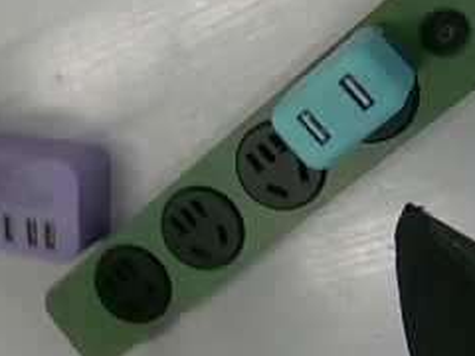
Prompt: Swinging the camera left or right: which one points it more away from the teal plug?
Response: Left

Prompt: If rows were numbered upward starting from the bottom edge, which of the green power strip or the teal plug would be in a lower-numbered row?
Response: The teal plug

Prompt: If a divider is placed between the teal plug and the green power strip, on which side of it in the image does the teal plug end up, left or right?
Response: Left

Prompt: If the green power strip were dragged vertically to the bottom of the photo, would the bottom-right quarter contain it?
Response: Yes

